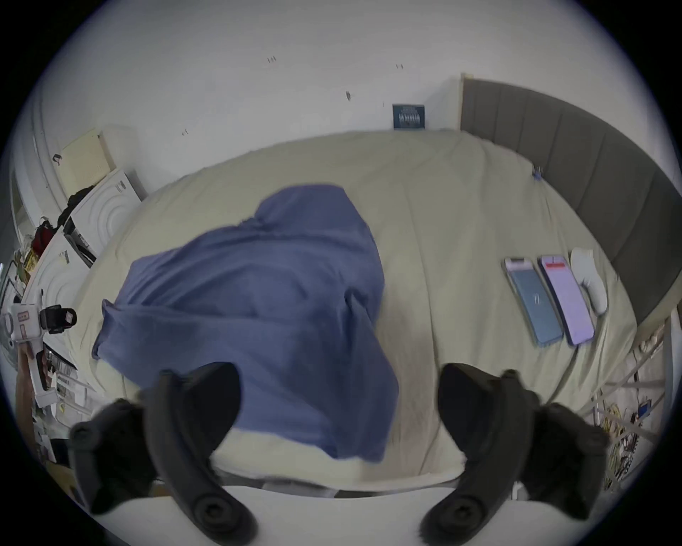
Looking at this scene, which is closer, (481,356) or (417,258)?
(481,356)

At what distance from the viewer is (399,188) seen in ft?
1.460

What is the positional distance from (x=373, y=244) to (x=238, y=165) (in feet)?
2.895

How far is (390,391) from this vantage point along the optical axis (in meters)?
0.178

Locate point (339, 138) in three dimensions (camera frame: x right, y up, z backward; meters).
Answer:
(-0.009, 0.648, -0.831)

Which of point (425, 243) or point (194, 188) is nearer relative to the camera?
point (425, 243)

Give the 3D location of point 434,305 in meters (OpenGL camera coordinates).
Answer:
(0.122, -0.042, -0.246)

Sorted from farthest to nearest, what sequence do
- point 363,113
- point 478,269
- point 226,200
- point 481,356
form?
point 363,113
point 226,200
point 478,269
point 481,356

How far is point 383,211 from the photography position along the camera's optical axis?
1.279 ft

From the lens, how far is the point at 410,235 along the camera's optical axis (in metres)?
0.336

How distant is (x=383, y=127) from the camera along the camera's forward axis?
0.866 metres

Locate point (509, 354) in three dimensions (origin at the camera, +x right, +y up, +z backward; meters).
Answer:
(0.212, -0.102, -0.183)

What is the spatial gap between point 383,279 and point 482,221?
267 mm

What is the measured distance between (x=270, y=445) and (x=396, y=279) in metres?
0.265

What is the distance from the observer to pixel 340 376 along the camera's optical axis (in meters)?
0.195

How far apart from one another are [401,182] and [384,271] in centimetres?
30.3

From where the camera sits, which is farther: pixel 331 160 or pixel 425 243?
pixel 331 160

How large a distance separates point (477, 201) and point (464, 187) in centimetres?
6.8

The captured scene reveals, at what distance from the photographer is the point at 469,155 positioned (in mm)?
579

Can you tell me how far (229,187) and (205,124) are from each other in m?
0.671

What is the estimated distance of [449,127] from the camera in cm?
81.9

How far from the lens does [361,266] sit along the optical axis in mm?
277

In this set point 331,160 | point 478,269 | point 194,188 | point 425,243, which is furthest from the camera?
point 194,188
